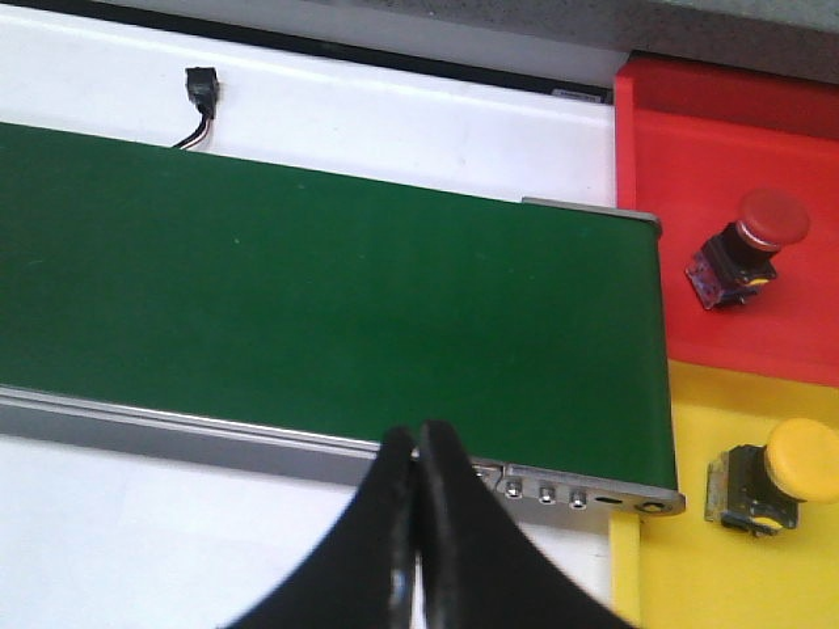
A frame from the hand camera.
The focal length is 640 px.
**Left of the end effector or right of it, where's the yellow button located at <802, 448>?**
Right

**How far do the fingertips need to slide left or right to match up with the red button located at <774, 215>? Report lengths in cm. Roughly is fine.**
Right by 19 centimeters

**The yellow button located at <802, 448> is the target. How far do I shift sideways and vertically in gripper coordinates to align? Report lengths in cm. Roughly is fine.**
Right by 17 centimeters, then down by 9 centimeters

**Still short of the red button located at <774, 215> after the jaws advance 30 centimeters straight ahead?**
No

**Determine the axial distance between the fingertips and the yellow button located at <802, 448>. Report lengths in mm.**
149 millimeters

